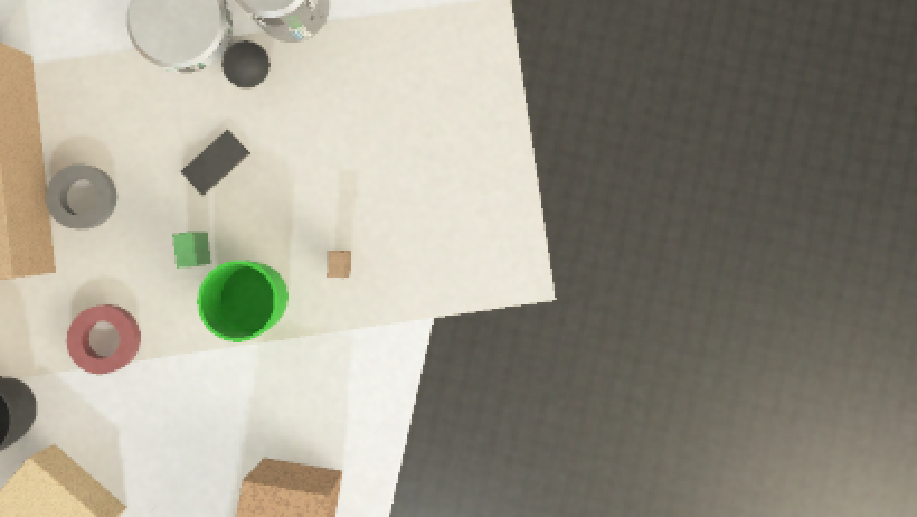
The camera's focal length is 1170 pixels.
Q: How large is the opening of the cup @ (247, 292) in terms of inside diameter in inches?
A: 2.3in.
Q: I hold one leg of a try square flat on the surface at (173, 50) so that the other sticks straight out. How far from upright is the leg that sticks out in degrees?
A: 1 degree.
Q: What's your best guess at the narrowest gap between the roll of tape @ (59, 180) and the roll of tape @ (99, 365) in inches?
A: 2.6in.
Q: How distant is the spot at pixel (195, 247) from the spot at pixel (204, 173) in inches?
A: 3.0in.
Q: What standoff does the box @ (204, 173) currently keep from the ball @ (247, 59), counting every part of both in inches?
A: 1.5in.
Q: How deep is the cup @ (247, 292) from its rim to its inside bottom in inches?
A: 2.6in.
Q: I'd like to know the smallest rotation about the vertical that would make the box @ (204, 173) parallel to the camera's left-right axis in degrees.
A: 42 degrees.
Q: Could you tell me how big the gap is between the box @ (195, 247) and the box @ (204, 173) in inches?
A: 1.2in.
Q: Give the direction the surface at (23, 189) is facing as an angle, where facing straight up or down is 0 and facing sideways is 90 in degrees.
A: 90 degrees.
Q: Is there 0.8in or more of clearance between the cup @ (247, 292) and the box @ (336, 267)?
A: Yes.
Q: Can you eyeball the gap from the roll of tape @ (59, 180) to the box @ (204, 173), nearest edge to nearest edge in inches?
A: 2.3in.
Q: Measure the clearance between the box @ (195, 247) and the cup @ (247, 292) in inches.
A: 0.6in.
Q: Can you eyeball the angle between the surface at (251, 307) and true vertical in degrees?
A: 90 degrees.
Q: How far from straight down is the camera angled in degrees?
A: 1 degree.
